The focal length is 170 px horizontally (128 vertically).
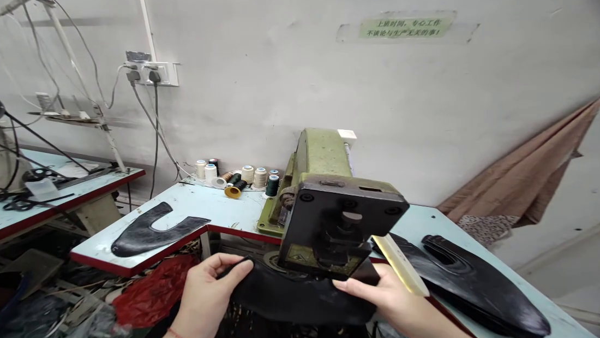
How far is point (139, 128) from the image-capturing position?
0.61m

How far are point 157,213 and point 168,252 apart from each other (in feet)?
0.56

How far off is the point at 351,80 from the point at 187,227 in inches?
28.40

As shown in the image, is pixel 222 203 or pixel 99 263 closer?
pixel 99 263

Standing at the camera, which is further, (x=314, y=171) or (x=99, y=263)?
(x=99, y=263)

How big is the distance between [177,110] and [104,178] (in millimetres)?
480

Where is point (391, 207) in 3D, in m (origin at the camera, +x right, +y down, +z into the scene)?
(0.062, 0.036, 0.143)

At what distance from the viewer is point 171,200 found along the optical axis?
1.722ft

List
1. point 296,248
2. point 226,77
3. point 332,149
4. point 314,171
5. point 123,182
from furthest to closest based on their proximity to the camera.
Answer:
point 123,182 > point 226,77 > point 332,149 > point 314,171 > point 296,248

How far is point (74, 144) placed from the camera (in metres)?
0.68

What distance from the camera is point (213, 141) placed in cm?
65.3

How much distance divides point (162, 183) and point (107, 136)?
1.210 ft

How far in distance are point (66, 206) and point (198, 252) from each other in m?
0.75

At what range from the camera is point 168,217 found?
44.8cm

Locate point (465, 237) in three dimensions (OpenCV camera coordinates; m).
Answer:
(0.484, 0.278, 0.672)

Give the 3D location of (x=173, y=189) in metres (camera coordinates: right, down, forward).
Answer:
(-0.494, 0.113, 0.583)

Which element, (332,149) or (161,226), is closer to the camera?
(332,149)

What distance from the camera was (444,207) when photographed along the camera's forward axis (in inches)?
32.20

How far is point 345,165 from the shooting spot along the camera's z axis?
0.24 meters

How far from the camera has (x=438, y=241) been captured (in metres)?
0.55

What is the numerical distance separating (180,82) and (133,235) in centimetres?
66.5

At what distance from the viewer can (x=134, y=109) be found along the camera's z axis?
1.832ft

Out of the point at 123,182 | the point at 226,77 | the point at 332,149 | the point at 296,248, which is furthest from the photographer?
the point at 123,182
